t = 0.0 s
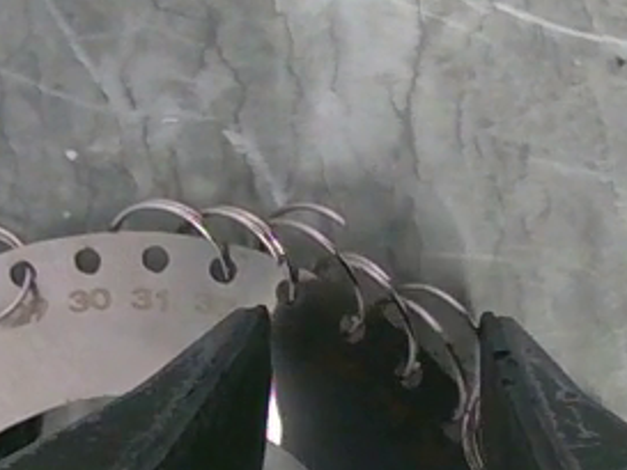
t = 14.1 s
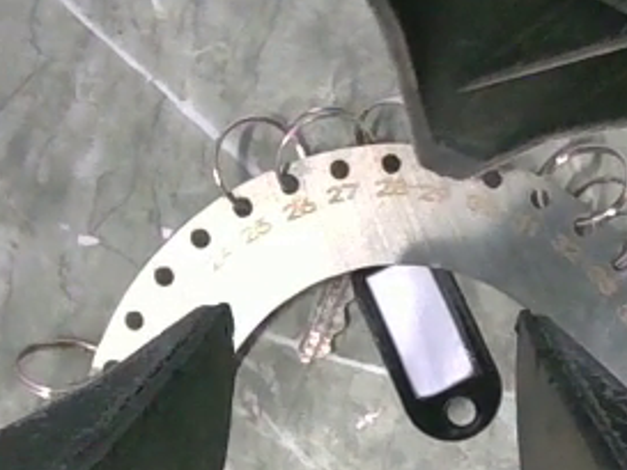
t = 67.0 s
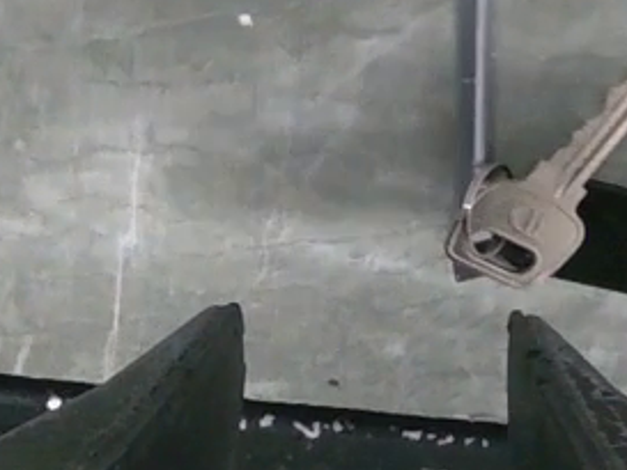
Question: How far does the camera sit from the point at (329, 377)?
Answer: 20.7 cm

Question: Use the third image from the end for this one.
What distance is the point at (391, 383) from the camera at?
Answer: 16.5 cm

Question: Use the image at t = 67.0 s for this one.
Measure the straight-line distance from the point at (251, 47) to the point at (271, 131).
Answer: 1.6 cm

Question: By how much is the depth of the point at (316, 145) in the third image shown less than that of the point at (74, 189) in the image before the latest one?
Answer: 4.7 cm

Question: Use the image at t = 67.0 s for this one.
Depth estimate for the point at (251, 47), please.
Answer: 17.2 cm

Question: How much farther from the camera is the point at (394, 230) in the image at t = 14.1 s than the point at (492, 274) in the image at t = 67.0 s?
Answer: 4.3 cm

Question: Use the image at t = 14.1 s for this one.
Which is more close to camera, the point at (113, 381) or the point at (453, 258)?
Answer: the point at (113, 381)

